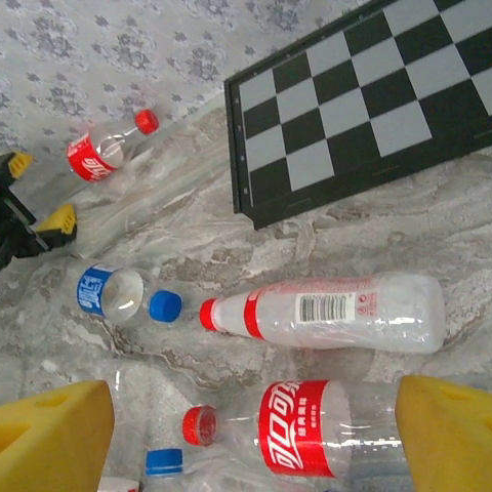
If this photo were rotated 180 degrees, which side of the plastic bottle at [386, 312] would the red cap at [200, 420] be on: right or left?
right

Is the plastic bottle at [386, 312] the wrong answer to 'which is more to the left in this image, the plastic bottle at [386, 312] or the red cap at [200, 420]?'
yes

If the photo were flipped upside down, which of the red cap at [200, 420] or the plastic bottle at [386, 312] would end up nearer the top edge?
the red cap

